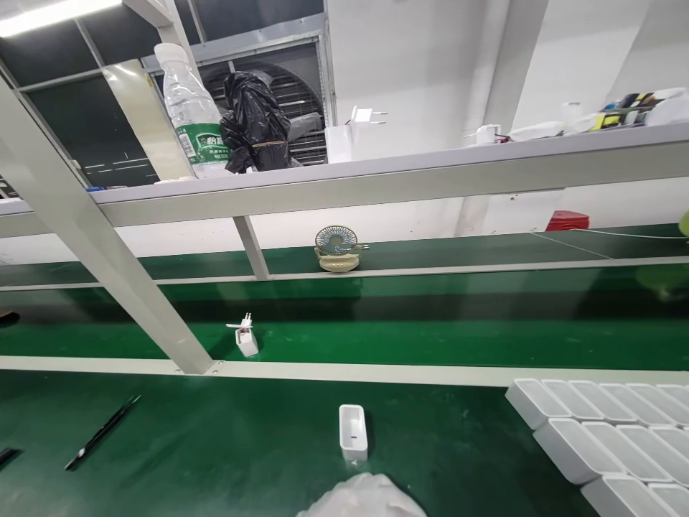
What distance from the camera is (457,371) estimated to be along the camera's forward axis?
1.431ft

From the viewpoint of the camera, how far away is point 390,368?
1.452 ft

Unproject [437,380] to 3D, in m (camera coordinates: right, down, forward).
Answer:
(0.156, 0.277, 0.413)

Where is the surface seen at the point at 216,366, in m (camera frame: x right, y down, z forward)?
(-0.270, 0.303, 0.436)

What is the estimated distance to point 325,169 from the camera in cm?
22.6

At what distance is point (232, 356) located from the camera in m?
0.471

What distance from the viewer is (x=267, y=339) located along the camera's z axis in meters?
0.516

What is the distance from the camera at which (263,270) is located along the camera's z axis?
800 mm

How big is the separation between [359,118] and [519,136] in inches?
8.23

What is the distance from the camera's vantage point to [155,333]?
1.098 ft

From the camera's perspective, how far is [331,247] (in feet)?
2.741

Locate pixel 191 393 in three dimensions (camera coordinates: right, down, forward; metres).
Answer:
(-0.287, 0.336, 0.379)

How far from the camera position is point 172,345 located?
361 millimetres

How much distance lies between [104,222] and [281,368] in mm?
447
